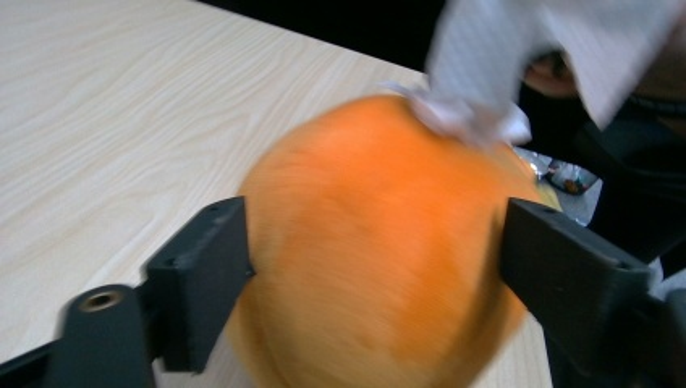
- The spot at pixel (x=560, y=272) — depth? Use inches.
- 2.9 inches
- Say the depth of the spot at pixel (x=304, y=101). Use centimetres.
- 32.8 centimetres
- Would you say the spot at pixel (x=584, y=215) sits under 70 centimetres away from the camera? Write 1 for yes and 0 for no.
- 0
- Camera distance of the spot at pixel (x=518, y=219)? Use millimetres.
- 90 millimetres
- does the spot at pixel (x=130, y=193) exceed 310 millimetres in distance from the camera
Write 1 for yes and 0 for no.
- 0
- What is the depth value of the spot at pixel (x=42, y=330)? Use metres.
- 0.146 metres
